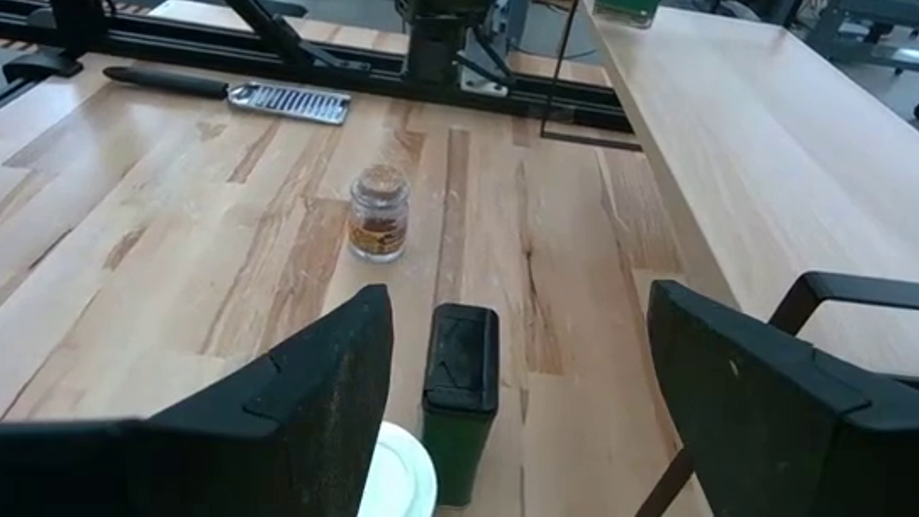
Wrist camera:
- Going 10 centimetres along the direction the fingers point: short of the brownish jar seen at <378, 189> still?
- Yes
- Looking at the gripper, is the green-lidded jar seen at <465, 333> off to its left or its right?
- Left
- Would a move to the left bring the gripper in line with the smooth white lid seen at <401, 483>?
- Yes
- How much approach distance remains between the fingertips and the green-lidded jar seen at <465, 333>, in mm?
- Roughly 119 millimetres
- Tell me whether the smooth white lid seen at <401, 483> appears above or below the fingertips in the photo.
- Below
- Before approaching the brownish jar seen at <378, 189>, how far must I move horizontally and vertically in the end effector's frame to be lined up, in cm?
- Left: 7.5 centimetres / down: 5.8 centimetres
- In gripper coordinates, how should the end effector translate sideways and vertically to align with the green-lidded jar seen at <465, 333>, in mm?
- Left: 15 millimetres / down: 83 millimetres
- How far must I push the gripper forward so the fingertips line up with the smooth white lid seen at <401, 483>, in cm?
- Roughly 2.9 centimetres
